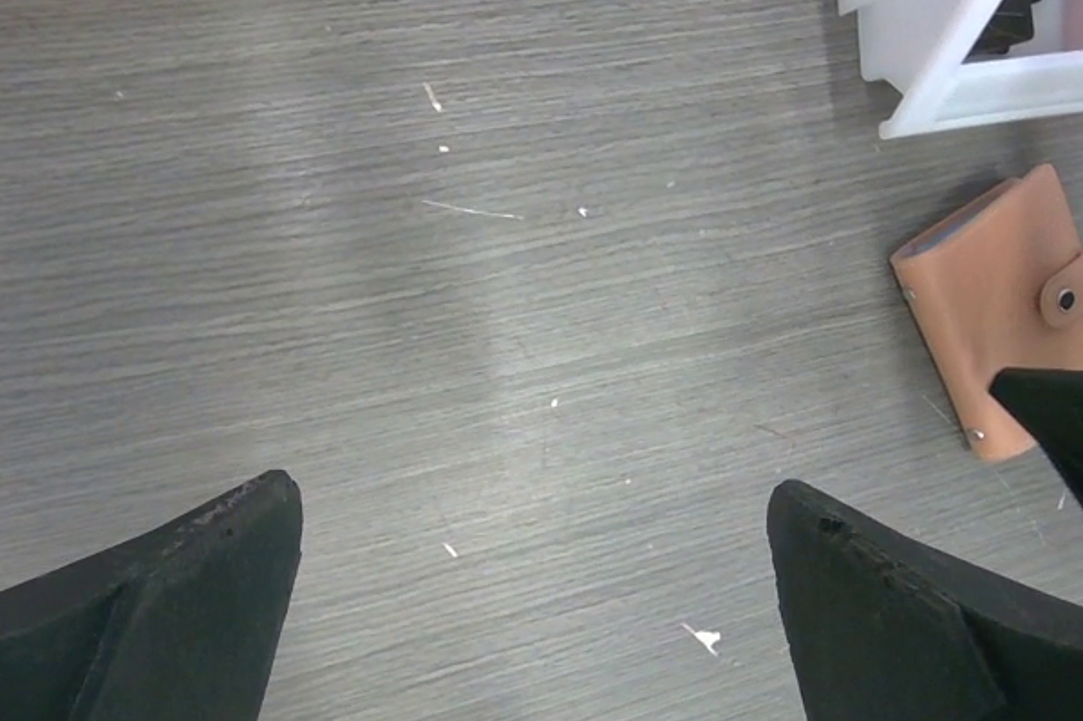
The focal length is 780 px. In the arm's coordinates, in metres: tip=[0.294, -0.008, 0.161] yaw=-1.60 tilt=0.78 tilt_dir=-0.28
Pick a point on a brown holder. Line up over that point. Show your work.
Brown holder: pixel (993, 273)
Spot straight below the gripper: (440, 391)
Gap right in the image ≈ 0.219 m
Gap up in the image ≈ 0.045 m
Image right, in the arm's axes = (cos(yaw), sin(yaw)) = (cos(-1.60), sin(-1.60)) = (-0.029, -1.000)
Image up, in the arm's axes = (-sin(yaw), cos(yaw)) = (1.000, -0.029)
Move = gap right · image right + gap up · image up = 0.219 · (-0.029, -1.000) + 0.045 · (1.000, -0.029) = (0.039, -0.220) m
Goal = tip + move = (0.294, -0.008) + (0.039, -0.220) = (0.333, -0.228) m
Distance to move = √(0.039² + (-0.220)²) = 0.223 m
Already lined up (within 0.02 m)? 0.223 ≥ 0.02, so no
